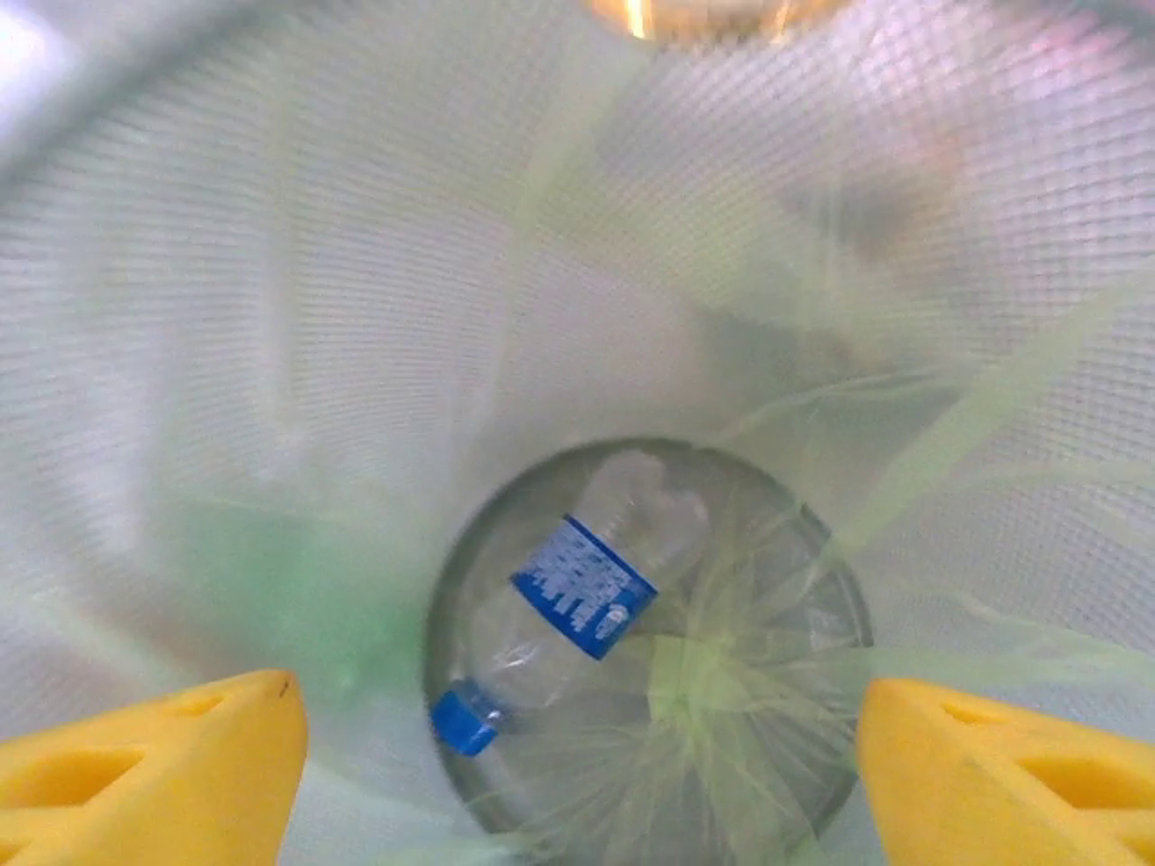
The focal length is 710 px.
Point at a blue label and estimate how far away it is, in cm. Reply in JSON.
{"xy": [574, 614], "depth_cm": 30.6}
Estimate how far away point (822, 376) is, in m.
0.23
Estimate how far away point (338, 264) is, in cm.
16.7
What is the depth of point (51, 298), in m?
0.13
